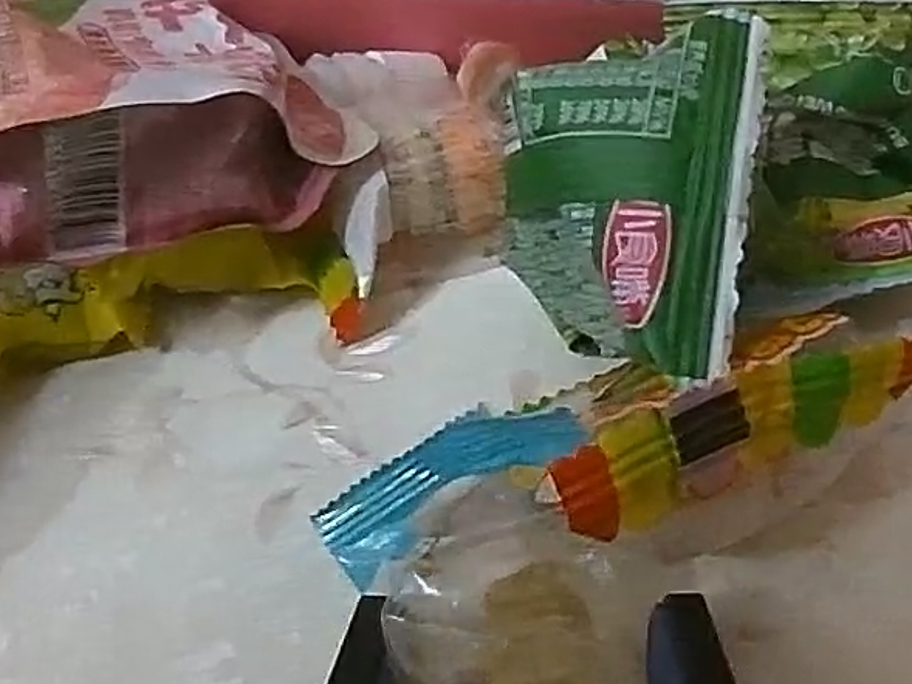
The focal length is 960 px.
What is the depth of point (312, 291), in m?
0.176
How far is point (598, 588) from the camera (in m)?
0.112
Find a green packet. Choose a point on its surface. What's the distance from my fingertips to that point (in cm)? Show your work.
Where the fingertips would meet: pixel (544, 638), depth ≈ 12.9 cm
Green packet: pixel (632, 160), depth ≈ 11.7 cm
Forward = object depth - fingertip depth = 11.7 - 12.9 = -1.2 cm
Right of the fingertips ≈ 1.1 cm
Down from the fingertips ≈ -6.4 cm
Distance = sqrt(forward^2 + right^2 + down^2) = sqrt((-1.2)^2 + 1.1^2 + (-6.4)^2) = 6.6 cm
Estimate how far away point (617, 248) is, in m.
0.116
